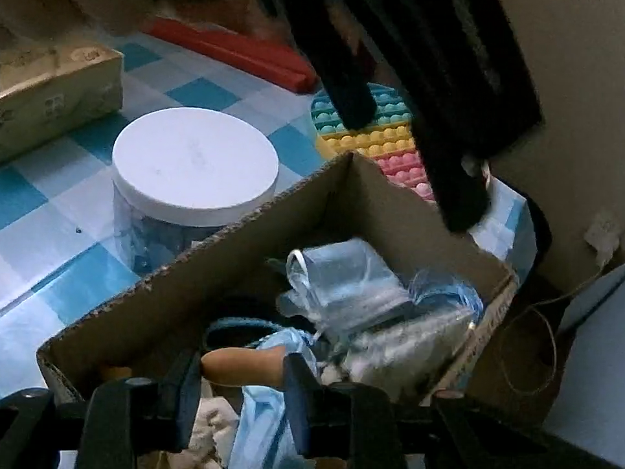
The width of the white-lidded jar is 10.3 centimeters.
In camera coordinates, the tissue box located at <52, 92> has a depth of 33.8 centimeters.
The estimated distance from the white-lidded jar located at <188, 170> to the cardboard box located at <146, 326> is 8.9 centimeters.
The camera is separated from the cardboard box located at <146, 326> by 23.8 centimeters.
